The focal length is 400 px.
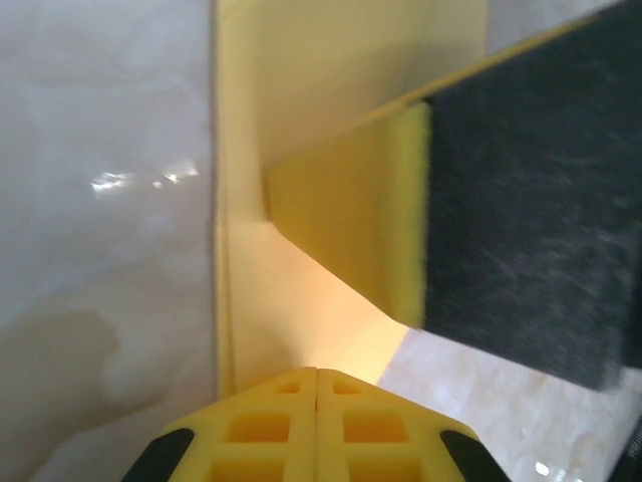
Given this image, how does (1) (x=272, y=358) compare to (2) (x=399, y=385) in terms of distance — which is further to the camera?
(2) (x=399, y=385)

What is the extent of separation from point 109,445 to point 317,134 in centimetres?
7.8

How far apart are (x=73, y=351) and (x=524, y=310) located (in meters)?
0.072

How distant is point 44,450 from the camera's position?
0.067 meters

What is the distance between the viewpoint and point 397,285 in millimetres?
57

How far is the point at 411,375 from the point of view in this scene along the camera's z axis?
130 mm

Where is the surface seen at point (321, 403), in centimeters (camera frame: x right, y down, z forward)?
(0.1, 2.9, 7.3)

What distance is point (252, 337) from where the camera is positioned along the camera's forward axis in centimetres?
9.0

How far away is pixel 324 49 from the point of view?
9.2 cm

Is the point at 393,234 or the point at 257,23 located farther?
the point at 257,23

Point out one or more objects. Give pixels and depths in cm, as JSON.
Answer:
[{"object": "table", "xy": [100, 200], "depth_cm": 6.7}, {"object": "paper", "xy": [332, 100], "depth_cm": 9.6}]

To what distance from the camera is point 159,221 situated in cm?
7.4

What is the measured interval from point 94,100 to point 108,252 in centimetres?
2.6

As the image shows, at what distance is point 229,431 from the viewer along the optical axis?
2.61 inches

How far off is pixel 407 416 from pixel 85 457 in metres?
0.059

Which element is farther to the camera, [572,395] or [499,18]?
[572,395]

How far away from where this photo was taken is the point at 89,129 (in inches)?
2.56

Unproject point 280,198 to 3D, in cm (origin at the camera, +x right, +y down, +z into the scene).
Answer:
(-0.7, -1.0, 8.3)
